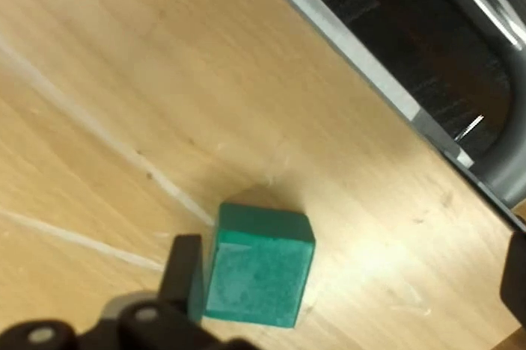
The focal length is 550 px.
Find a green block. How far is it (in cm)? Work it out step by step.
Position in the image: (263, 247)
Edge pixels: (252, 323), (268, 209)
Span in the image = √((268 - 252)² + (323 - 209)²) = 115 px
True span ≈ 3.9 cm
Distance from the camera = focal length × true span / span in the image = 550 × 3.9 / 115 = 18.7 cm
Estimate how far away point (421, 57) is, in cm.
100.2
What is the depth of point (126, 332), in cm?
10.8
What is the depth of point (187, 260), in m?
0.137
